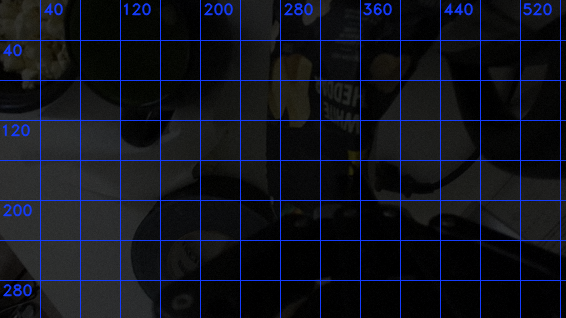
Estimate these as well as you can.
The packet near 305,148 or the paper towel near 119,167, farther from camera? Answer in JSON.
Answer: {"estimate": "paper towel"}
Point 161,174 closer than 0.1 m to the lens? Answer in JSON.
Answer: {"estimate": false}
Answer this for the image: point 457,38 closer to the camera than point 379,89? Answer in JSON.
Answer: {"estimate": false}
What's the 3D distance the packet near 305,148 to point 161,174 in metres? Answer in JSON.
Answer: {"estimate_m": 0.196}
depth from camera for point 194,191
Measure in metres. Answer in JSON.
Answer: {"estimate_m": 0.319}
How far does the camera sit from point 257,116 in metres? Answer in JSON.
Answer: {"estimate_m": 0.341}
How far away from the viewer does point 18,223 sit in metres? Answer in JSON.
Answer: {"estimate_m": 0.417}
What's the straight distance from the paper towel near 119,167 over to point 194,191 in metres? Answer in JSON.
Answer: {"estimate_m": 0.084}
